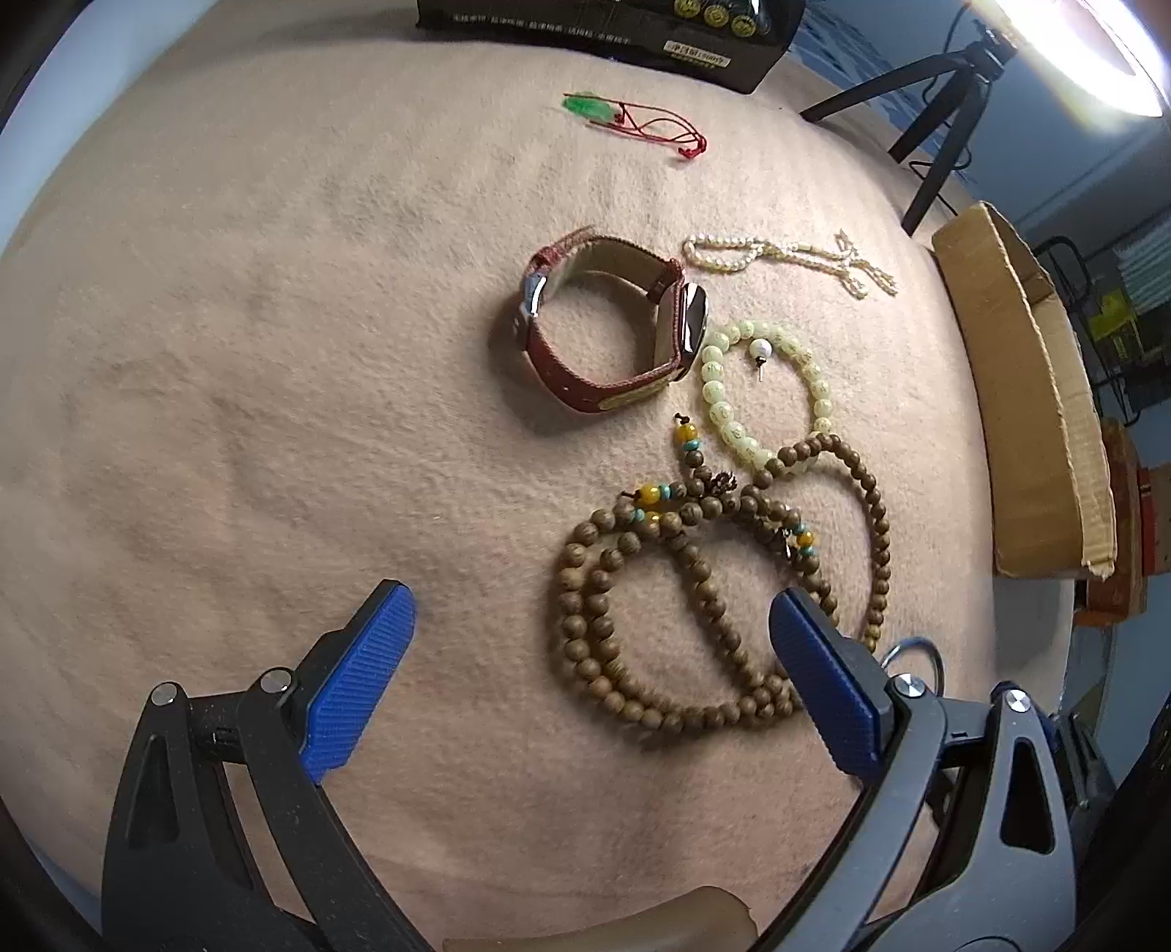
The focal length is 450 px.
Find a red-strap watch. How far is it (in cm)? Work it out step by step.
Pixel: (681, 302)
Opposite edges: (521, 294), (693, 361)
Span in pixels = sqrt((693 - 521)^2 + (361 - 294)^2) = 185 px
Actual span: about 5.3 cm
Distance from the camera = focal length * actual span / span in pixels = 450 * 5.3 / 185 = 12.9 cm
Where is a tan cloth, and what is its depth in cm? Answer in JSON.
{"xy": [270, 395], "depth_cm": 11.2}
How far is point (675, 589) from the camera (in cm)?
13.0
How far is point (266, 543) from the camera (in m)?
0.103
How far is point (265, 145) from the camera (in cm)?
12.7
